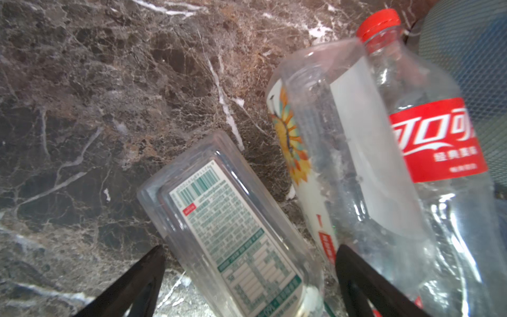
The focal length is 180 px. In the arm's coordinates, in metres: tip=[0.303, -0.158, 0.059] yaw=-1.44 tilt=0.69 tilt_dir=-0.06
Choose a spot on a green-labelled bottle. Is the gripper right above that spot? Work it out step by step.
Green-labelled bottle: pixel (233, 233)
Spot straight below the gripper: (246, 256)
Gap right in the picture ≈ -0.008 m
Gap up in the picture ≈ 0.012 m
Picture right, in the arm's axes = (cos(yaw), sin(yaw)) = (cos(-1.44), sin(-1.44)) = (0.130, -0.991)
Picture up, in the arm's axes = (-sin(yaw), cos(yaw)) = (0.991, 0.130)
Move = gap right × picture right + gap up × picture up = -0.008 × (0.130, -0.991) + 0.012 × (0.991, 0.130) = (0.011, 0.009) m
New position = tip + move = (0.303, -0.158) + (0.011, 0.009) = (0.314, -0.149) m
Distance to move = √(0.011² + 0.009²) = 0.014 m
Lined up (within 0.02 m)? 0.014 < 0.02, so yes
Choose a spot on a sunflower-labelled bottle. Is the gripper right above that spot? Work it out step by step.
Sunflower-labelled bottle: pixel (296, 153)
Spot straight below the gripper: (246, 256)
Gap right in the picture ≈ 0.026 m
Gap up in the picture ≈ 0.050 m
Picture right, in the arm's axes = (cos(yaw), sin(yaw)) = (cos(-1.44), sin(-1.44)) = (0.130, -0.991)
Picture up, in the arm's axes = (-sin(yaw), cos(yaw)) = (0.991, 0.130)
Move = gap right × picture right + gap up × picture up = 0.026 × (0.130, -0.991) + 0.050 × (0.991, 0.130) = (0.053, -0.019) m
New position = tip + move = (0.303, -0.158) + (0.053, -0.019) = (0.356, -0.177) m
Distance to move = √(0.053² + (-0.019)²) = 0.056 m
Lined up (within 0.02 m)? 0.056 ≥ 0.02, so no
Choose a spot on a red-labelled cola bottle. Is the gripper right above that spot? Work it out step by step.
Red-labelled cola bottle: pixel (428, 137)
Spot straight below the gripper: (246, 256)
Gap right in the picture ≈ 0.112 m
Gap up in the picture ≈ 0.061 m
Picture right, in the arm's axes = (cos(yaw), sin(yaw)) = (cos(-1.44), sin(-1.44)) = (0.130, -0.991)
Picture up, in the arm's axes = (-sin(yaw), cos(yaw)) = (0.991, 0.130)
Move = gap right × picture right + gap up × picture up = 0.112 × (0.130, -0.991) + 0.061 × (0.991, 0.130) = (0.075, -0.103) m
New position = tip + move = (0.303, -0.158) + (0.075, -0.103) = (0.378, -0.261) m
Distance to move = √(0.075² + (-0.103)²) = 0.127 m
Lined up (within 0.02 m)? 0.127 ≥ 0.02, so no
